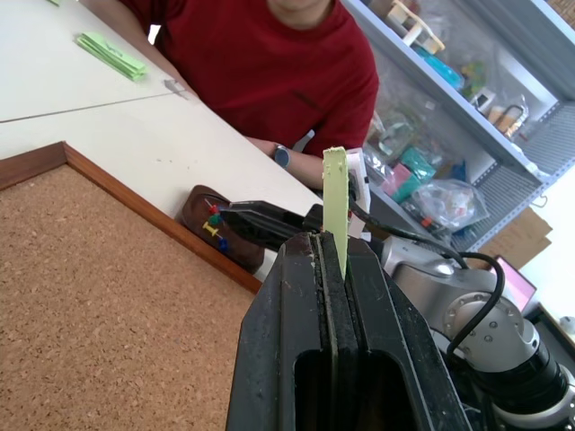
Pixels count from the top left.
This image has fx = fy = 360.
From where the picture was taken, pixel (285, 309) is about 6.4 cm away.
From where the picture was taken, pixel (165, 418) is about 16.8 cm away.
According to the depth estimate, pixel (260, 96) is 74.8 cm from the camera.
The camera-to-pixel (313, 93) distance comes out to 76.4 cm.
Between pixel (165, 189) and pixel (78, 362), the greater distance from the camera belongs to pixel (165, 189).
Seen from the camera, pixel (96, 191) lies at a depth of 25.3 cm.
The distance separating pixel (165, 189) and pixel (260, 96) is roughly 47.4 cm.
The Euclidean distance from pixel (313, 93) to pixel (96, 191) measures 59.9 cm.
